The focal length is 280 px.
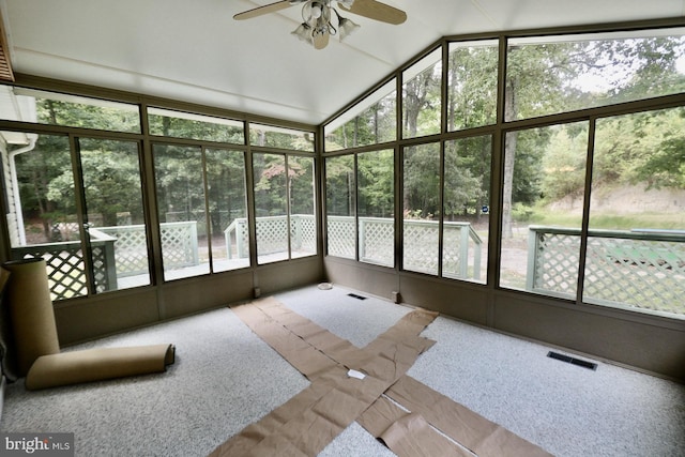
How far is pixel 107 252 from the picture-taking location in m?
3.30

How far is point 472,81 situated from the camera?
337 centimetres

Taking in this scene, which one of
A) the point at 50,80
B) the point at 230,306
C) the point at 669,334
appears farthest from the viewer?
the point at 230,306

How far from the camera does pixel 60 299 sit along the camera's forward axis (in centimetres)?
300

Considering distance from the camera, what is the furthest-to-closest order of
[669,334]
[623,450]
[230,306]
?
[230,306] → [669,334] → [623,450]

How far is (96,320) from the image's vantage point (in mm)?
3168

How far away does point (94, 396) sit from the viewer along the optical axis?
2234 mm

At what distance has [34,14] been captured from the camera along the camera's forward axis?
2086 millimetres

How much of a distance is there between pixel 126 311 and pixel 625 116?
218 inches

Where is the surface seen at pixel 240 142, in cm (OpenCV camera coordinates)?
(-150, -126, 411)

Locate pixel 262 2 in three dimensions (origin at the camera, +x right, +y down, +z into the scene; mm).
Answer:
(-667, -1890, 2346)

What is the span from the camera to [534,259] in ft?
10.8

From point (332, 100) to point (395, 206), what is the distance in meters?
1.83

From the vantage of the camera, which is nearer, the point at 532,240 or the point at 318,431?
the point at 318,431

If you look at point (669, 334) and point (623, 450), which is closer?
point (623, 450)

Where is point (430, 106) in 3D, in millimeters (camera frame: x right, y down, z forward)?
(1153, -1594, 3662)

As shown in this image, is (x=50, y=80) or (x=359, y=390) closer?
(x=359, y=390)

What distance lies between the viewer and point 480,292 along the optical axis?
3289 mm

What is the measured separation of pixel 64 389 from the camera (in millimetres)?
2326

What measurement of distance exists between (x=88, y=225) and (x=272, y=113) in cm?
271

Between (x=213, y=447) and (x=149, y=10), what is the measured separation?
127 inches

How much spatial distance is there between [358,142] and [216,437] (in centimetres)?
392

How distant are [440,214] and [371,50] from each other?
214cm
